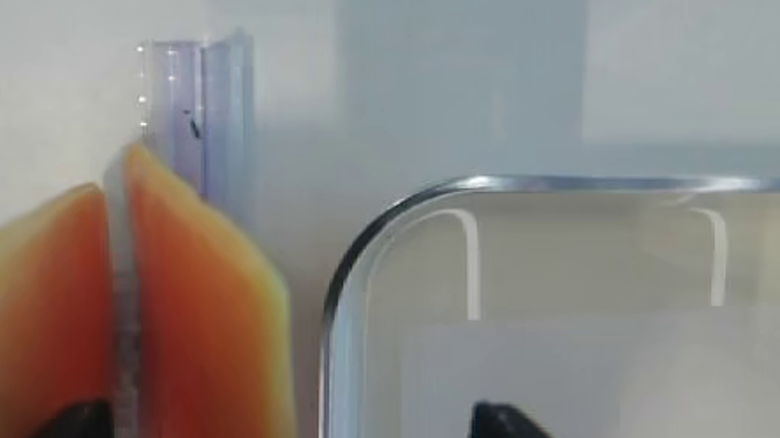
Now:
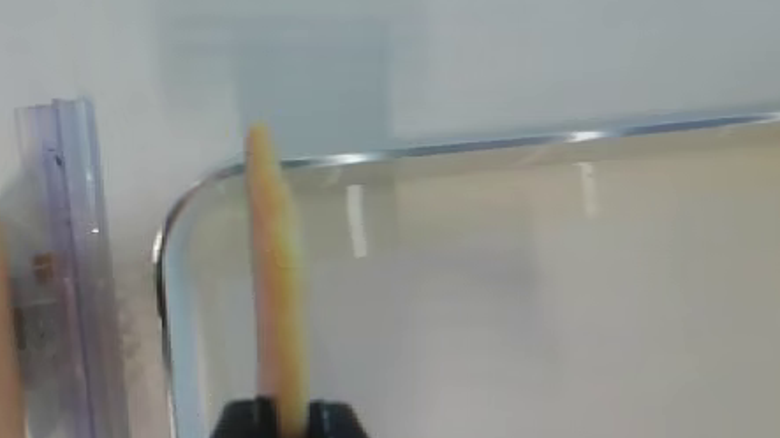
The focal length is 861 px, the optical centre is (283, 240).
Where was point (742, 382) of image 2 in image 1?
out of view
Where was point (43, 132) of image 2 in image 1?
[177, 84]
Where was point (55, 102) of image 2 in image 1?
[200, 43]
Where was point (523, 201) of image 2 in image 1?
out of view
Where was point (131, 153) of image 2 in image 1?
[302, 130]
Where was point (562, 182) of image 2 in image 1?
out of view
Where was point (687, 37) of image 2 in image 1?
out of view
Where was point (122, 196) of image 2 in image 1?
[282, 191]
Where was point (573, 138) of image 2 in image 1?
out of view
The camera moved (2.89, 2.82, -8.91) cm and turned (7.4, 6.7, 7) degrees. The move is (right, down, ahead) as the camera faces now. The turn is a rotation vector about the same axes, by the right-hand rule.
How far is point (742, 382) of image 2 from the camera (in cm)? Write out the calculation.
Match in image 1: out of view, so can't triangulate
Depth by eye ~ 30.7 cm
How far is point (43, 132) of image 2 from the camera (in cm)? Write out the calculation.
Match in image 1: (177, 84)
Lens distortion: small
Corrected for the turn = (177, 84) rotated by (-7.4, -6.7, -7) degrees = (63, 215)
Shift in y = 215 - 132 = 83 px
Pixels from centre = 215 - 240 = -25 px
Depth = (focal length * move down - pixels from centre * move ahead) / shift = (861 * 2.82 - (-25) * (-8.91)) / 83 = (2428.02 - 222.75) / 83 = 2205.27 / 83 = 26.6 cm
